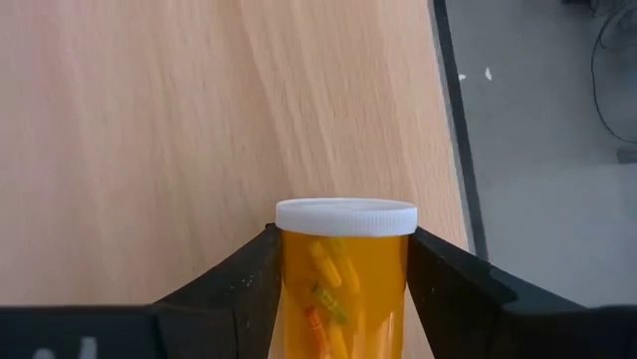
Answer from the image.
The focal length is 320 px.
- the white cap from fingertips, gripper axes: 0.005 metres to the left, 0.017 metres up, 0.021 metres back
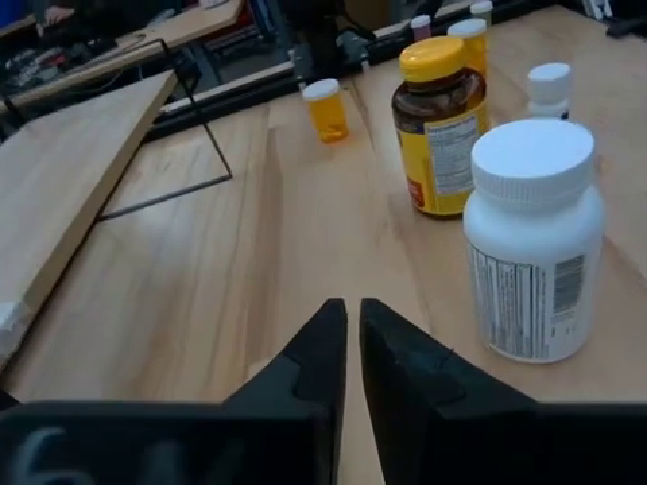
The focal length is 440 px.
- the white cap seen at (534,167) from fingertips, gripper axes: 0.085 metres to the right, 0.023 metres up, 0.097 metres forward
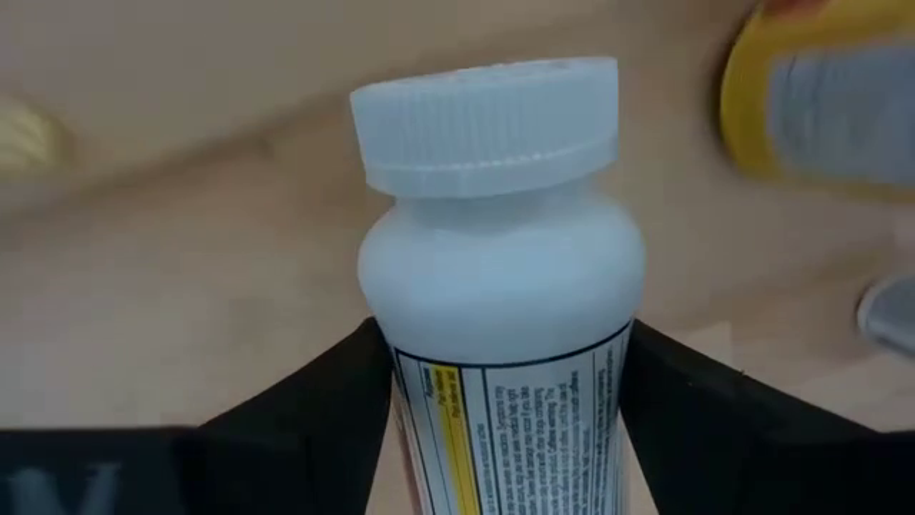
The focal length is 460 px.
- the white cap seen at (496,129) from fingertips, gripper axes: 0.005 metres to the left, 0.050 metres up, 0.026 metres back
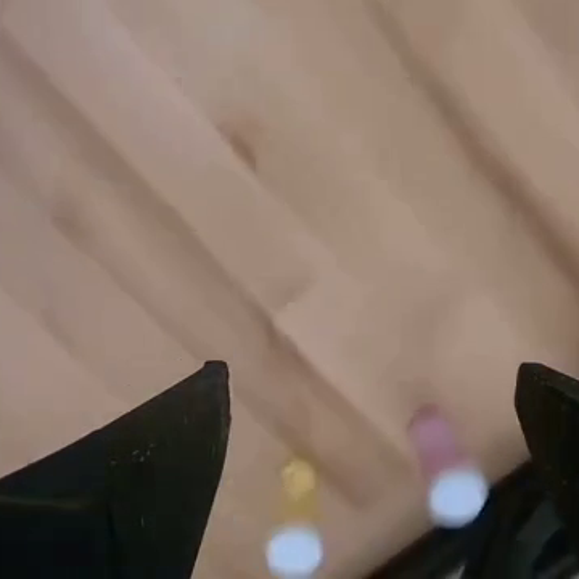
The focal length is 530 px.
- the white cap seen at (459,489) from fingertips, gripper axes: 0.046 metres to the right, 0.112 metres down, 0.094 metres forward
